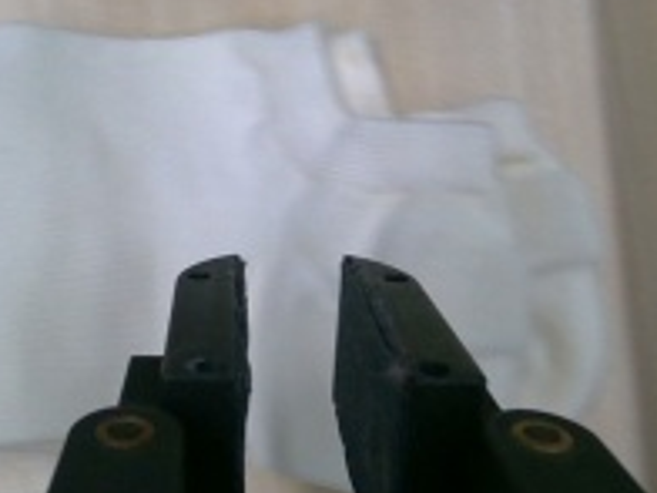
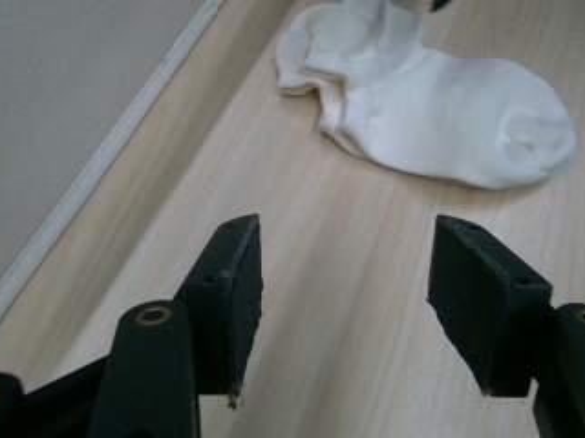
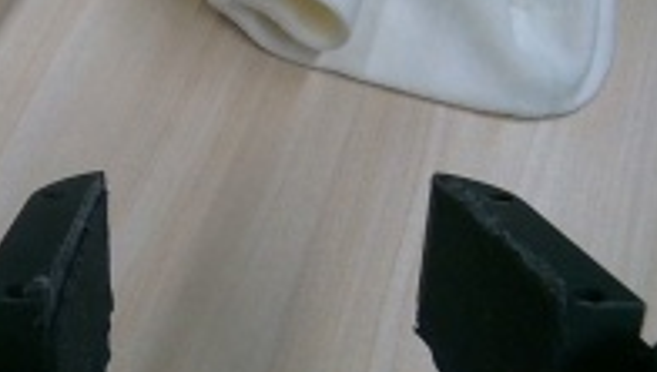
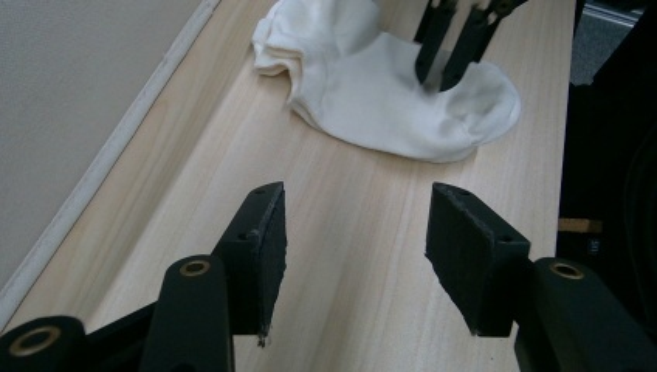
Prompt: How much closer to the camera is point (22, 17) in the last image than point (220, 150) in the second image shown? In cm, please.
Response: 8.6 centimeters

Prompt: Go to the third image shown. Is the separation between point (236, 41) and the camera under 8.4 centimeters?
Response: no

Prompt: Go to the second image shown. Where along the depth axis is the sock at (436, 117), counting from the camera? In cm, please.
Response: 21.4 centimeters

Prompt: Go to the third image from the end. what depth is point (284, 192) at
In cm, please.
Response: 19.9 centimeters

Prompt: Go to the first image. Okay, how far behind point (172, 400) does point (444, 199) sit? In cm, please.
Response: 9.1 centimeters

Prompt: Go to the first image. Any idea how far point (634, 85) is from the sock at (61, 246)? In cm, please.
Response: 13.0 centimeters

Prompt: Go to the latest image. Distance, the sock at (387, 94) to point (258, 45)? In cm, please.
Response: 9.0 centimeters

